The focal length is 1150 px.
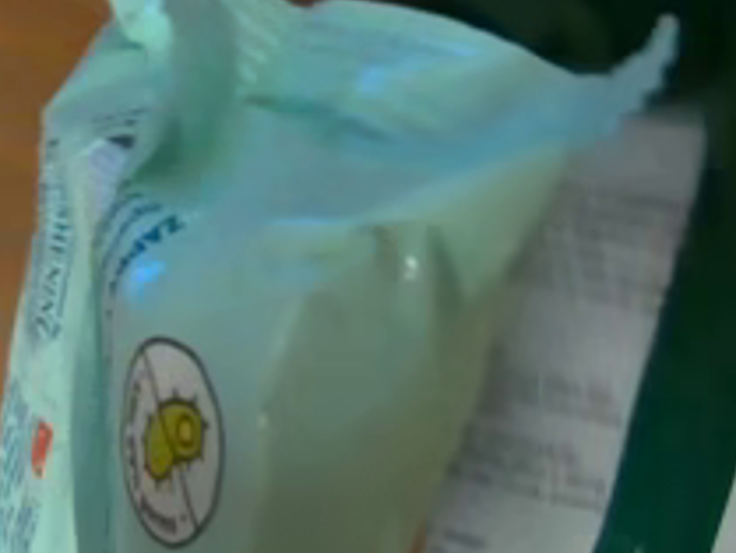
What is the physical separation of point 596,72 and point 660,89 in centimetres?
1.1

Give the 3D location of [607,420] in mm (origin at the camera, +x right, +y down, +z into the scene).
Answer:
(41, 25, 205)

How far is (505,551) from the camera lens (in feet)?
0.666

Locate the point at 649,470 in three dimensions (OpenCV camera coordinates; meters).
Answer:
(0.048, 0.034, 0.205)

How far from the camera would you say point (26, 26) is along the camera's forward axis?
8.17 inches

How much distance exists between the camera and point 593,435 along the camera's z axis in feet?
0.672

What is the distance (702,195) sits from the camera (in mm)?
209

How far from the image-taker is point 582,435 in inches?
8.06

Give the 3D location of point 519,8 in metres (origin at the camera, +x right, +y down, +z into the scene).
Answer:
(0.025, -0.046, 0.212)

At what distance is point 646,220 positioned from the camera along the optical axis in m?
0.208

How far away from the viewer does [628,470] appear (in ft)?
0.673

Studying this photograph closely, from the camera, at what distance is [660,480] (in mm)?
205

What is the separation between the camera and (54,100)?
20.2 cm
